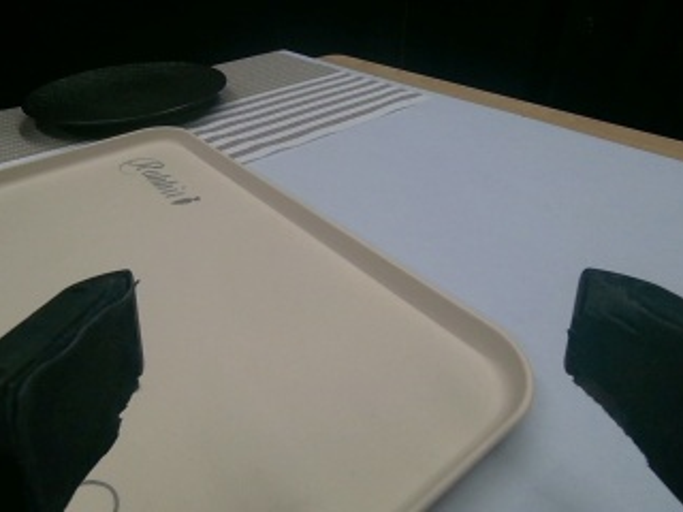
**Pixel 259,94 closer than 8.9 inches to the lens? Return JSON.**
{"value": false}

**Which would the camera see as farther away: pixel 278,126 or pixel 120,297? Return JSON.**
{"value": "pixel 278,126"}

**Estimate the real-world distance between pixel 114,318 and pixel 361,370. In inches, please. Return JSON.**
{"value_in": 5.8}

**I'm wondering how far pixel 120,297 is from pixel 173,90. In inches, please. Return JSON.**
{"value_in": 19.2}

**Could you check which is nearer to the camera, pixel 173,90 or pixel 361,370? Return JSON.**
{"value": "pixel 361,370"}

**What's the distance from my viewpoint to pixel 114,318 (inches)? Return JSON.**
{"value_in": 2.8}

